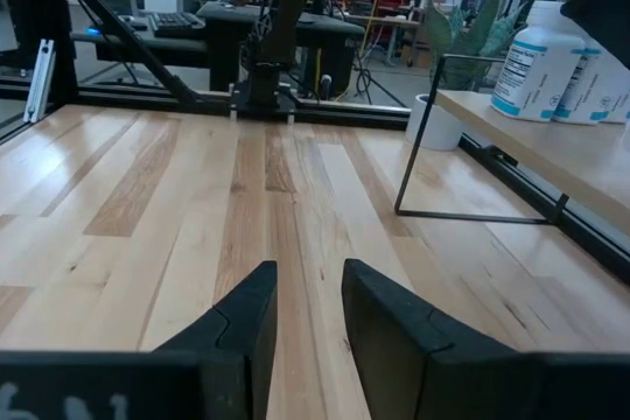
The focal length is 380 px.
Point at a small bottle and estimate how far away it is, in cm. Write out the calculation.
Location: (546, 48)
Edges: (510, 48), (571, 77)
Apparent size = √((571 − 510)² + (77 − 48)²) = 68 px
Actual size ≈ 5.0 cm
Distance = focal length × actual size ÷ apparent size = 380 × 5.0 ÷ 68 = 27.9 cm
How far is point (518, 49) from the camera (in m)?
0.299
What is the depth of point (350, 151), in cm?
62.7
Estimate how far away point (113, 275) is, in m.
0.318
